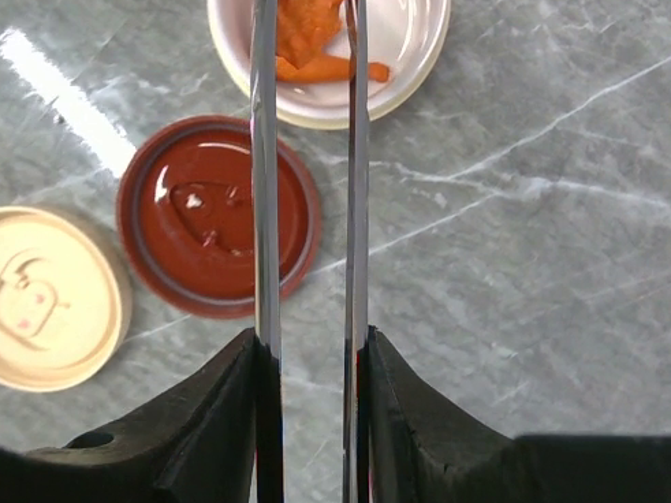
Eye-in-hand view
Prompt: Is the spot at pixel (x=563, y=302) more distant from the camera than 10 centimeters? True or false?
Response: True

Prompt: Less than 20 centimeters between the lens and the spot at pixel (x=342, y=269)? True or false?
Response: False

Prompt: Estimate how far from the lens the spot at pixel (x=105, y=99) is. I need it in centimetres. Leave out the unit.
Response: 31.5

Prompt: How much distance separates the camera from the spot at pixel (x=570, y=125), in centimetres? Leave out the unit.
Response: 31.0

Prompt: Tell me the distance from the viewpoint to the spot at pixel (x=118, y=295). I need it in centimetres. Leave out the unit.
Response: 31.8

